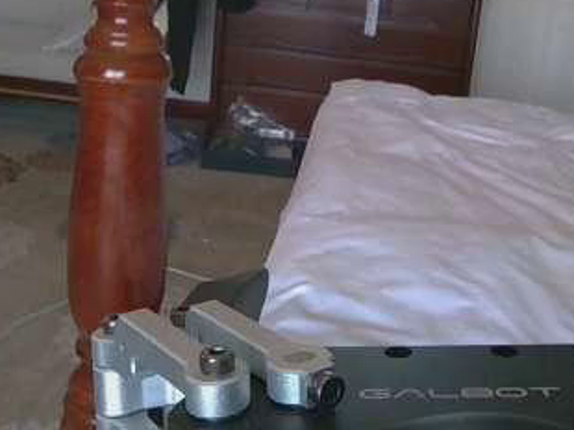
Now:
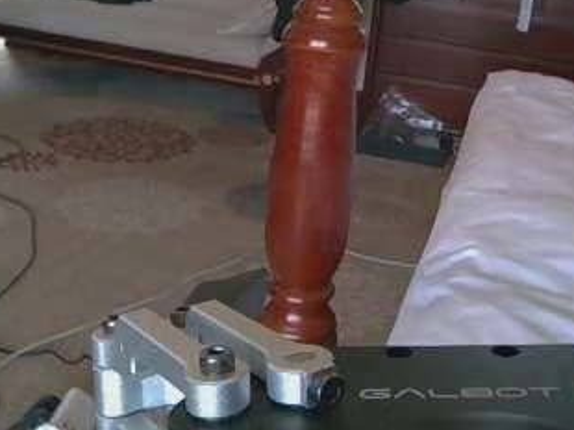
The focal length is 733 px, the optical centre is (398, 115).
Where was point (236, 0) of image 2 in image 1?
[65, 12]
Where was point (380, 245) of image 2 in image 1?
[231, 266]
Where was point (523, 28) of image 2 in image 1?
[370, 33]
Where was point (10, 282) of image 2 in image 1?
out of view
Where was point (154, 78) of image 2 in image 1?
out of view
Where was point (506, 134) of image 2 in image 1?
[346, 149]
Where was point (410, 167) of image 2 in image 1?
[262, 181]
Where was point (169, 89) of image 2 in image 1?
out of view
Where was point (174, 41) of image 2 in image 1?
out of view
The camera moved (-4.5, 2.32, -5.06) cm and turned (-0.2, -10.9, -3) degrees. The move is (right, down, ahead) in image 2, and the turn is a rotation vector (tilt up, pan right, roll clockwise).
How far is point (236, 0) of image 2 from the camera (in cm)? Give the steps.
Match in image 1: (65, 12)
Lens distortion: small
With the camera's turn undone = (65, 12) rotated by (0.2, 10.9, 3) degrees = (227, 3)
Disparity in x = 227 − 236 = -9 px, too small to triangulate
Depth by eye ≈ 382.6 cm
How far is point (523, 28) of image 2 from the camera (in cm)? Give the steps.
Match in image 1: (370, 33)
Lens distortion: small
With the camera's turn undone = (370, 33) rotated by (0.2, 10.9, 3) degrees = (515, 32)
Disparity in x = 515 − 523 = -8 px, too small to triangulate
Depth by eye ≈ 324.3 cm
